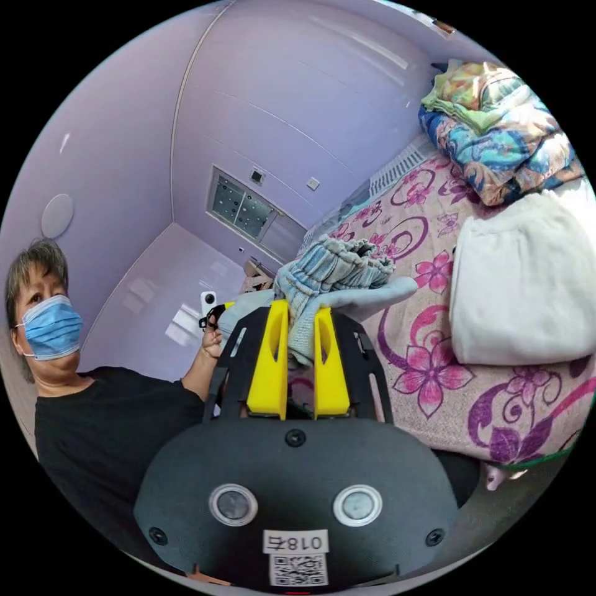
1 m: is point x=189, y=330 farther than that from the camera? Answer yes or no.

Yes.

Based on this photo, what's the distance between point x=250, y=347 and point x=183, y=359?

Approx. 2.84 m.

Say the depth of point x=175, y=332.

Approx. 2.25 m.

